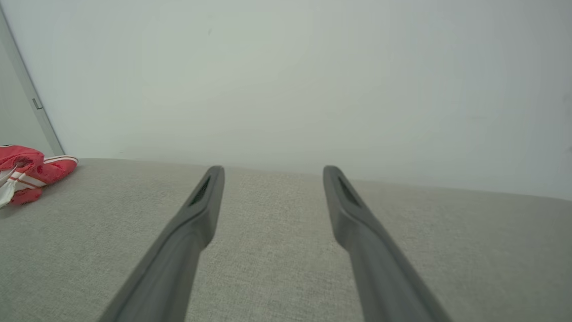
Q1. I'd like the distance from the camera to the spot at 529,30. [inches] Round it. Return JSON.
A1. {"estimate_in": 17}

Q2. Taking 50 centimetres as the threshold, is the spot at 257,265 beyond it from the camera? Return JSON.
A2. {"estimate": false}

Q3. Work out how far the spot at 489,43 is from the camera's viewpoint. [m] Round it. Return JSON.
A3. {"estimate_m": 0.44}

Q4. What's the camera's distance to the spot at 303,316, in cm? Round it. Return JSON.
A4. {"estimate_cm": 20}

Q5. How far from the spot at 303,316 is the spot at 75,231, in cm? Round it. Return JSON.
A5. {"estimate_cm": 30}

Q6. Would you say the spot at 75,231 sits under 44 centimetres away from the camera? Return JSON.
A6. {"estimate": true}

